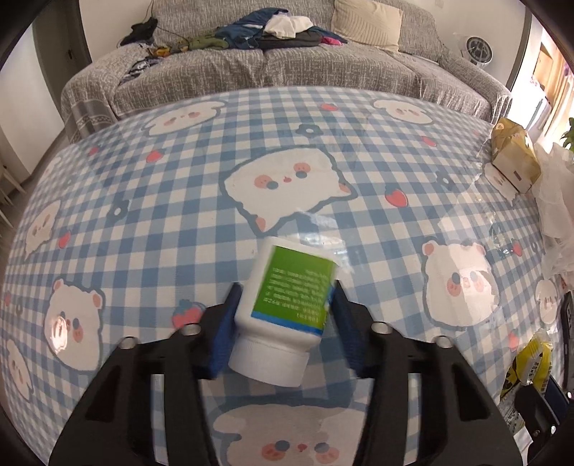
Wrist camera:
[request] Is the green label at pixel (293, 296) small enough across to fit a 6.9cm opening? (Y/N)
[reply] Y.
